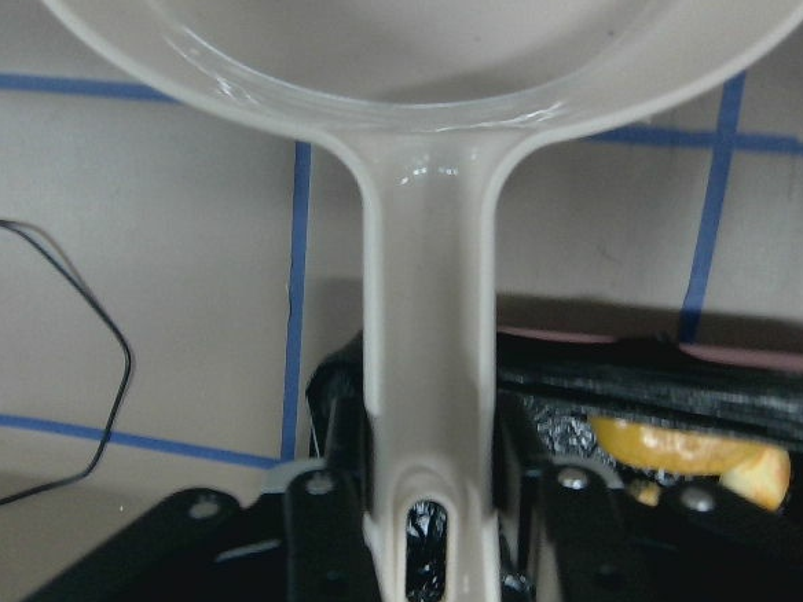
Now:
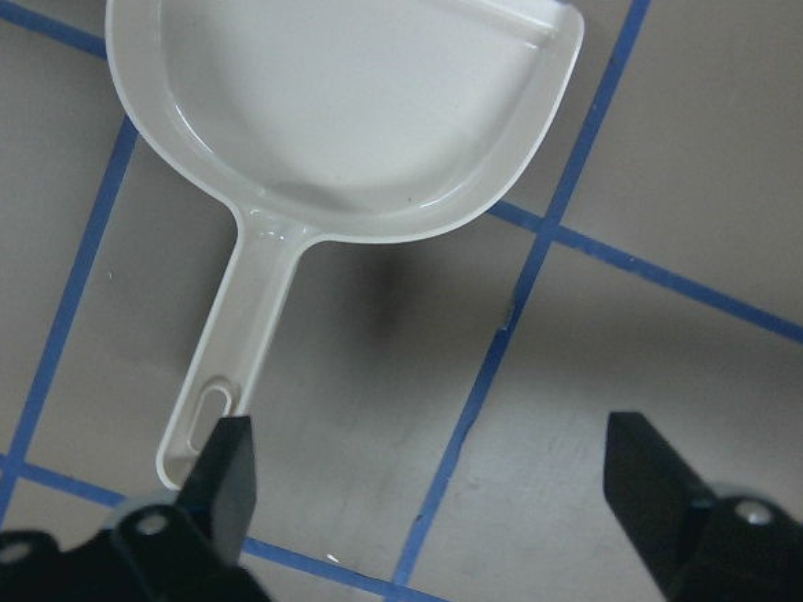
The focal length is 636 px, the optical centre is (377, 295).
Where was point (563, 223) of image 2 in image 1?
out of view
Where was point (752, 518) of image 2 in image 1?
on the gripper
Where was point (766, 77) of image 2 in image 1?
out of view
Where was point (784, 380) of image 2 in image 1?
out of view
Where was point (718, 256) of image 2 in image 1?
out of view
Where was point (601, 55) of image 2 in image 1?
out of view
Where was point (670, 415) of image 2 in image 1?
out of view
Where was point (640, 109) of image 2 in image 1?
out of view
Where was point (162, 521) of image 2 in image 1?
on the gripper
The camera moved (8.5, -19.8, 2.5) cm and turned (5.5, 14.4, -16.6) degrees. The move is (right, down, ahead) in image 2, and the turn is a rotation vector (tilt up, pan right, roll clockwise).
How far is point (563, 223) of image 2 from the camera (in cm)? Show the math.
Match in image 1: out of view, so can't triangulate
Depth by eye ≈ 38.2 cm
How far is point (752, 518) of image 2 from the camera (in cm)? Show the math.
Match in image 1: it moves with the camera, so can't triangulate
Depth by eye ≈ 10.2 cm
